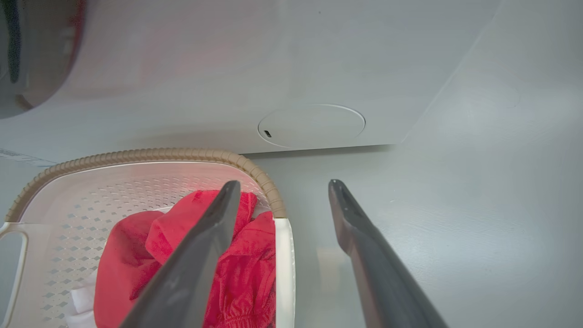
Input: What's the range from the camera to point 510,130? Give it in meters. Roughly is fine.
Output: roughly 0.26 m
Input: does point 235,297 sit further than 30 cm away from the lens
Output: no
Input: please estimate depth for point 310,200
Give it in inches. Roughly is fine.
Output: roughly 12 in
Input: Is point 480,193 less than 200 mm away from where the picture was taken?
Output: no
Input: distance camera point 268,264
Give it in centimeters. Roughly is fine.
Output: roughly 22 cm
